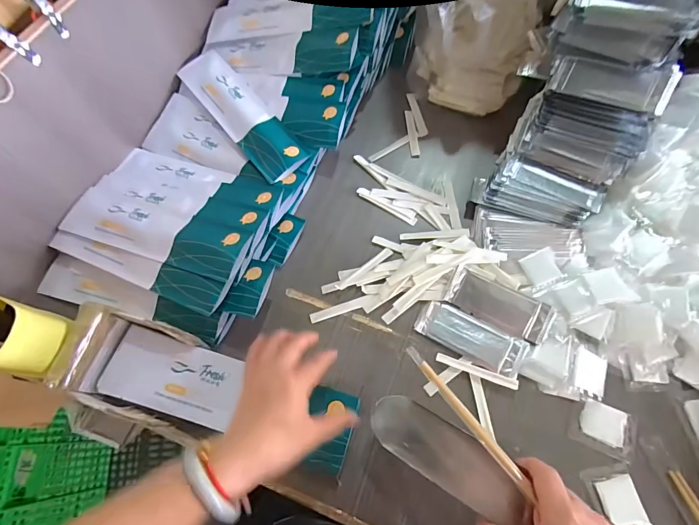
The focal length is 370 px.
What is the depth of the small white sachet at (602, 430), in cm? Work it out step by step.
Edge pixels: (570, 416), (635, 442)
Physical size ≈ 7.5 cm
Apparent size = sqrt((635 - 570)^2 + (442 - 416)^2) = 70 px
Depth = focal length * physical size / apparent size = 370 * 7.5 / 70 = 39.6 cm
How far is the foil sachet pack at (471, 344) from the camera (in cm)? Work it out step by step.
Edge pixels: (419, 314), (521, 363)
Physical size ≈ 13.5 cm
Apparent size = sqrt((521 - 419)^2 + (363 - 314)^2) = 113 px
Depth = focal length * physical size / apparent size = 370 * 13.5 / 113 = 44.2 cm
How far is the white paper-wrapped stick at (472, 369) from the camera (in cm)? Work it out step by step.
Edge pixels: (436, 354), (518, 387)
Physical size ≈ 10.2 cm
Apparent size = sqrt((518 - 436)^2 + (387 - 354)^2) = 88 px
Depth = focal length * physical size / apparent size = 370 * 10.2 / 88 = 42.9 cm
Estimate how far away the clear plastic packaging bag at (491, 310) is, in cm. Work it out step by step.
Edge pixels: (447, 283), (547, 329)
Physical size ≈ 13.4 cm
Apparent size = sqrt((547 - 447)^2 + (329 - 283)^2) = 110 px
Depth = focal length * physical size / apparent size = 370 * 13.4 / 110 = 45.1 cm
